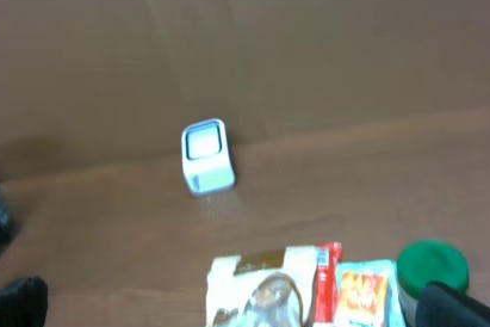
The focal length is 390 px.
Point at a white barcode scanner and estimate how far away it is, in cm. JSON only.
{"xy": [206, 162], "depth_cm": 71.1}
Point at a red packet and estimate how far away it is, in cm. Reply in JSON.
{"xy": [330, 250], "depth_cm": 53.3}
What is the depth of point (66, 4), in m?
0.75
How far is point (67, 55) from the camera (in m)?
0.82
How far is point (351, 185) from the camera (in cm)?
63.3
